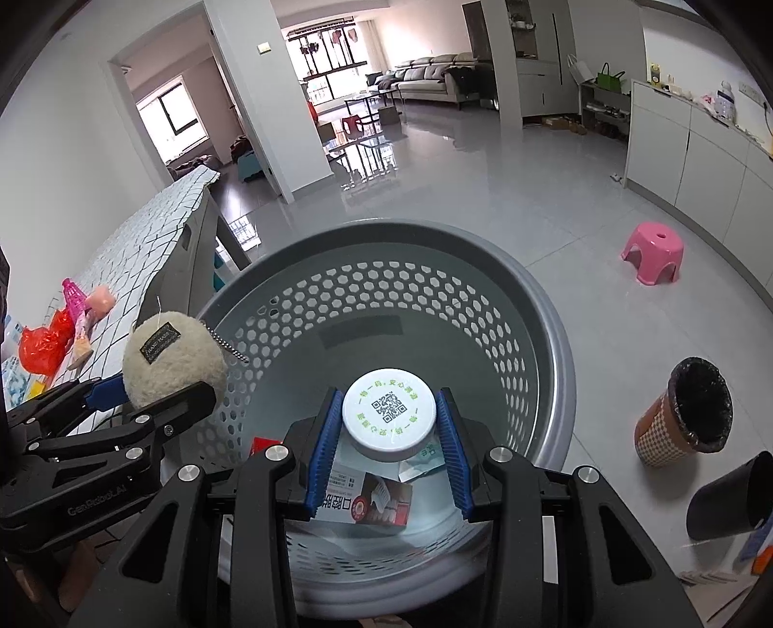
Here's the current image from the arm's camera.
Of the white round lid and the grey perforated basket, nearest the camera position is the white round lid.
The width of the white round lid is 3.7 cm.
